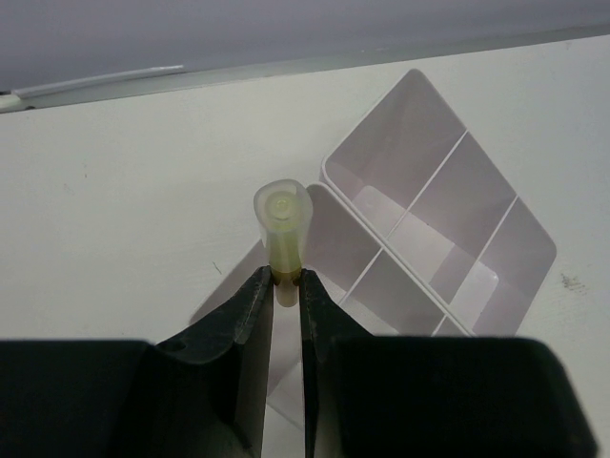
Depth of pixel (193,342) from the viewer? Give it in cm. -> The z-distance from the camera to pixel (193,342) is 7.6 cm.
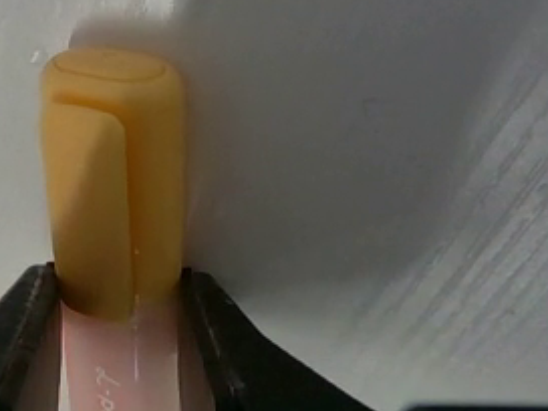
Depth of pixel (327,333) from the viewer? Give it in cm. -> The z-distance from the camera to pixel (327,333) is 15.1 cm.
